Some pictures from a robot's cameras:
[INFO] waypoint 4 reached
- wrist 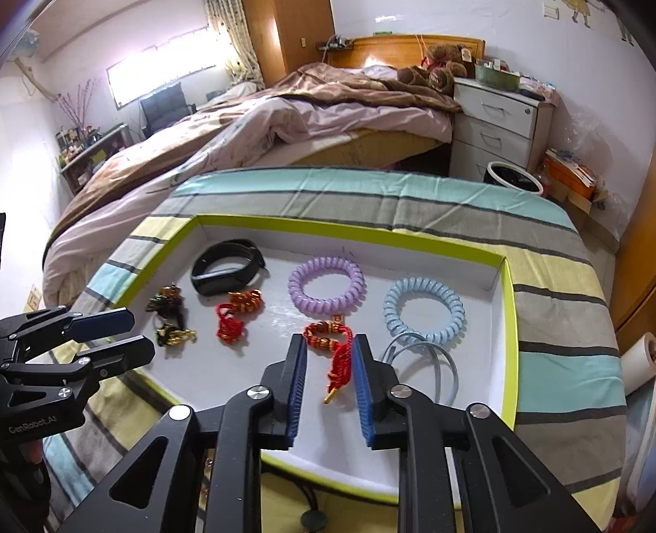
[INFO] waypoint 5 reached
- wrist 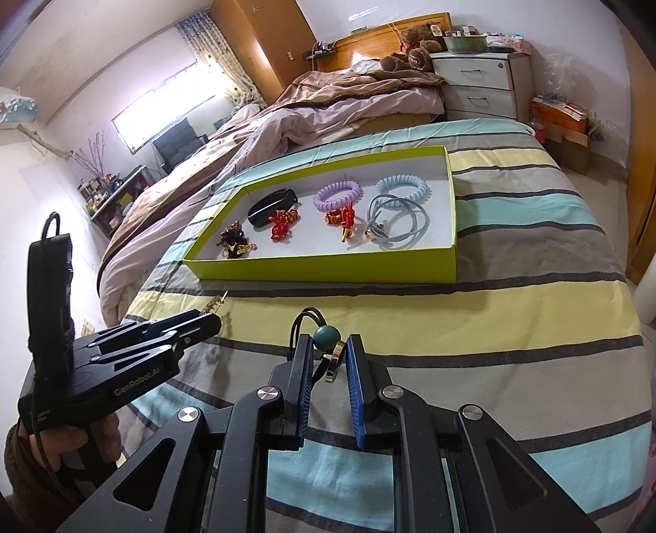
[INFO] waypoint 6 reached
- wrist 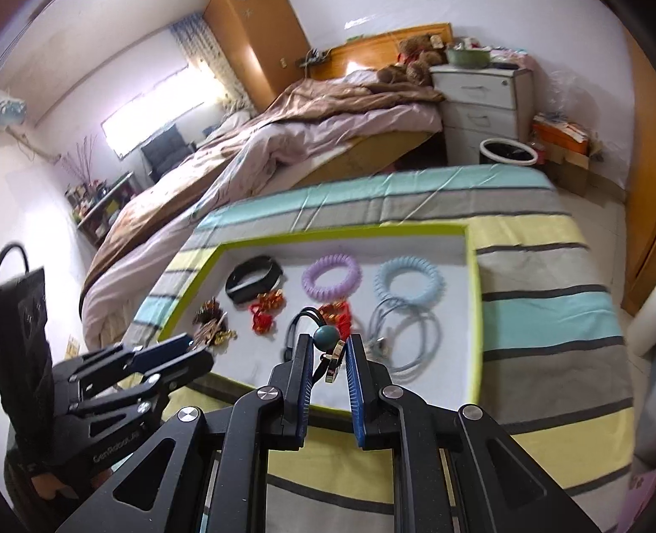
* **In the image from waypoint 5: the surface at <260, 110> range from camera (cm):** 235.7
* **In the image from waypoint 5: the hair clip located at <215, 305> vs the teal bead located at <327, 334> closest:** teal bead
